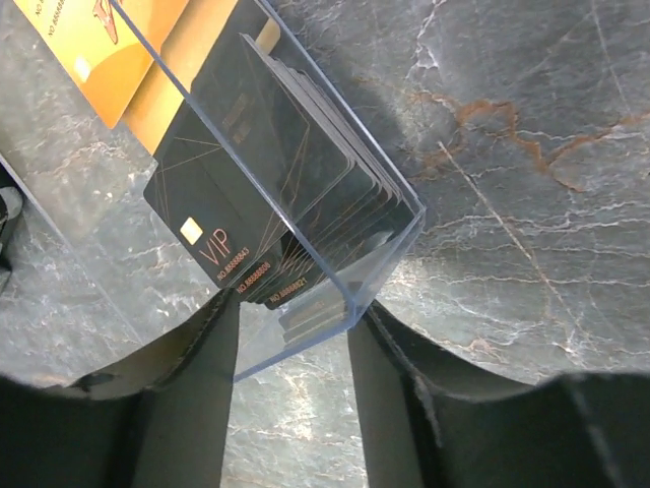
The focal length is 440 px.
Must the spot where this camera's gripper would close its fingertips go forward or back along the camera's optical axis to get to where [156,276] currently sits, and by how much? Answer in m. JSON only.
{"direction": "forward", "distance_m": 0.096}

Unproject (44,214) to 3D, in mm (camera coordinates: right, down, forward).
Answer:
(-186, -20, 279)

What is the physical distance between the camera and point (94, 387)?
6.4 centimetres

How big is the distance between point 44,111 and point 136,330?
143 mm

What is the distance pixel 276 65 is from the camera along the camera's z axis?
0.138 m

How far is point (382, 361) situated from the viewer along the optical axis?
0.085m

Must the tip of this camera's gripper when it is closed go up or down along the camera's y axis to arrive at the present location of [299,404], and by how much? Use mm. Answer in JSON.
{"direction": "down", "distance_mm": 66}

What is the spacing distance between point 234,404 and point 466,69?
0.218m

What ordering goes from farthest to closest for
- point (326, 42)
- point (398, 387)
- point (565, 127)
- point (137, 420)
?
point (326, 42)
point (565, 127)
point (398, 387)
point (137, 420)

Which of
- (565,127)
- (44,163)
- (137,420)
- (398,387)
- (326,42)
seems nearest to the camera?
(137,420)

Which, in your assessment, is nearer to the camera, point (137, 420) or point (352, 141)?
point (137, 420)

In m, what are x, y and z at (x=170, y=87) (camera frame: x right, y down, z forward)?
(-0.061, -0.061, 0.169)

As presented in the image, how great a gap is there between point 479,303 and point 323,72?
0.314 ft

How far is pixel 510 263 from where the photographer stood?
0.477 feet

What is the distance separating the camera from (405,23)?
0.427ft

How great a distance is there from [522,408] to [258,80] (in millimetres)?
123

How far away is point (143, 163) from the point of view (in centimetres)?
21.1

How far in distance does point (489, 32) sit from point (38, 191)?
10.81 inches

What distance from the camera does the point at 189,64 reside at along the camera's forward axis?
144 millimetres

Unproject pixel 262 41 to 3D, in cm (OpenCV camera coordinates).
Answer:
(-2.0, -6.5, 14.0)

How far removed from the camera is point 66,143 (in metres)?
0.235

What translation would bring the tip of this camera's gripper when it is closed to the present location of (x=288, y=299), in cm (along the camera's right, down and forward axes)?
(-0.2, 0.2, 0.4)

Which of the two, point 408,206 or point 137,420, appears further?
point 408,206

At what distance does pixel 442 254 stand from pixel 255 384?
0.139m

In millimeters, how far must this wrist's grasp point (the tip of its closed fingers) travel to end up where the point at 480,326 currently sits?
68

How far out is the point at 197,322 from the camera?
4.15 inches
